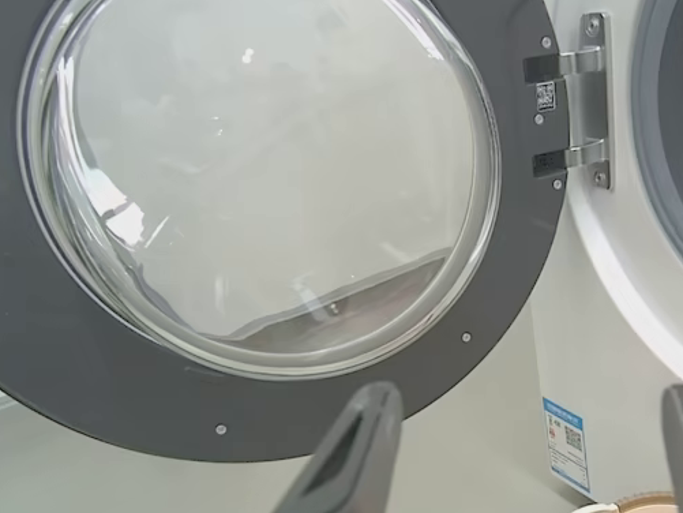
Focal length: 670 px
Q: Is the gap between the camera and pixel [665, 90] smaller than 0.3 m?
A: nope
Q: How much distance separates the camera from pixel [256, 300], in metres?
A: About 0.475 m.
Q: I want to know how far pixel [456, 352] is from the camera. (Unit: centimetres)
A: 55.7 cm from the camera.
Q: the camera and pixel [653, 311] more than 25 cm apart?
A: yep
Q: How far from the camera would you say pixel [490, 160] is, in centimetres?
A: It's about 46.3 cm away.
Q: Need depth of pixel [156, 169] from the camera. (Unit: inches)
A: The camera is 17.8 in from pixel [156, 169].
